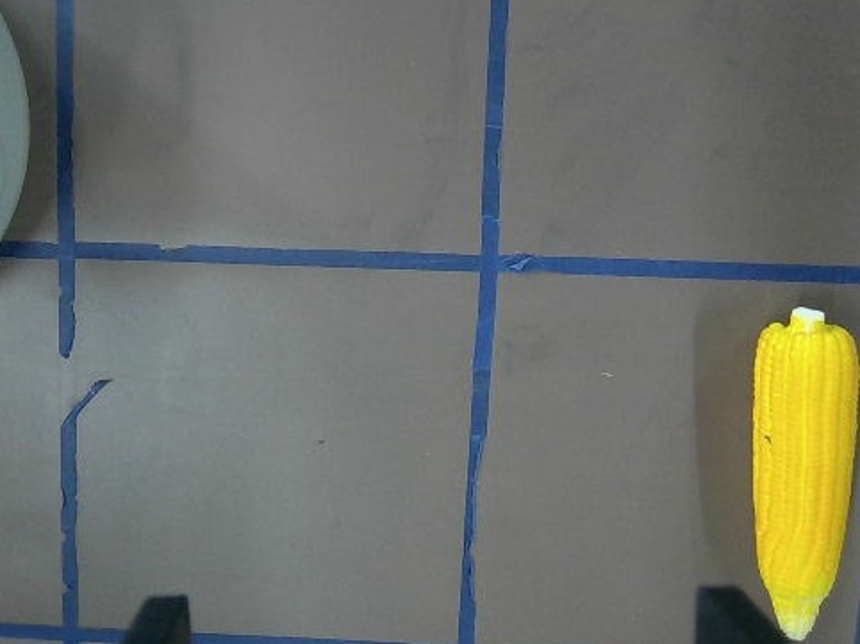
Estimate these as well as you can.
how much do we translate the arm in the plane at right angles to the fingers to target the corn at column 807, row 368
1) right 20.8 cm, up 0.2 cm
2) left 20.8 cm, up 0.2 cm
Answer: 1
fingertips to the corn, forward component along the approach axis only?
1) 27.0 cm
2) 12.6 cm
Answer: 1
